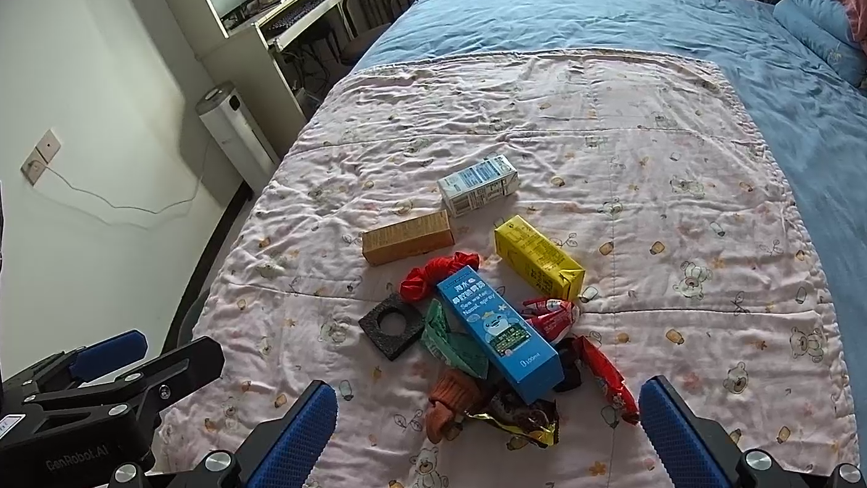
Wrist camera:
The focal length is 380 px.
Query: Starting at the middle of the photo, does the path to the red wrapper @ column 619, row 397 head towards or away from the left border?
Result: Away from
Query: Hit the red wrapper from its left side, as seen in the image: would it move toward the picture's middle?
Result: No
